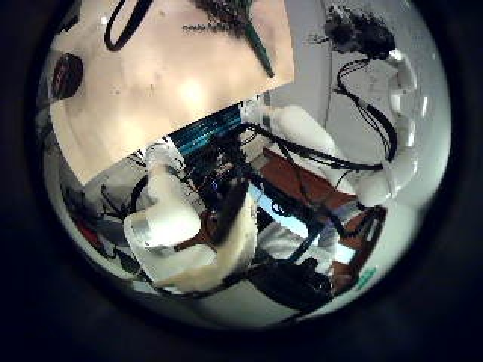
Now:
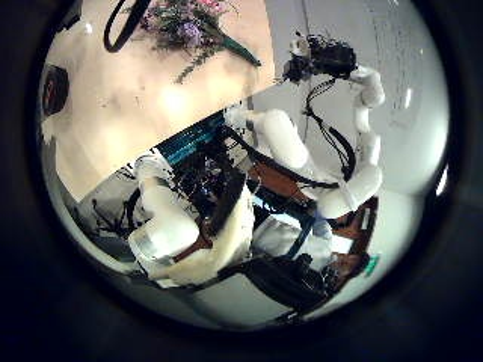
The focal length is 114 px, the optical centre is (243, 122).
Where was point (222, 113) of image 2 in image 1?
[238, 107]
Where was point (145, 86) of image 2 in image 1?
[162, 74]
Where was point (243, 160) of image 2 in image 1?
[257, 157]
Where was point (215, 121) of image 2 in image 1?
[230, 114]
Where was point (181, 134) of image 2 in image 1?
[195, 125]
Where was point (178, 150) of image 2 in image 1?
[191, 140]
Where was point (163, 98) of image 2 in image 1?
[180, 87]
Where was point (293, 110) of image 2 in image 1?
[311, 111]
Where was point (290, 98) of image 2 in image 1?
[309, 98]
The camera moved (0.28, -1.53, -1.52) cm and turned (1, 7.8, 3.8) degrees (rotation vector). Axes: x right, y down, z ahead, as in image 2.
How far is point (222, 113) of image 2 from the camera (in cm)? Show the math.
Same point in image 1: (238, 107)
Lens distortion: small
Without the rotation = (238, 107) rotated by (-1, -7.8, -3.8) degrees = (221, 110)
Disparity in y = 110 - 113 = -3 px, too small to triangulate
Estimated depth ≈ 54.3 cm
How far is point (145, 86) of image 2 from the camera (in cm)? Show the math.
Same point in image 1: (162, 74)
Lens distortion: too large to triangulate
Estimated depth ≈ 25.4 cm
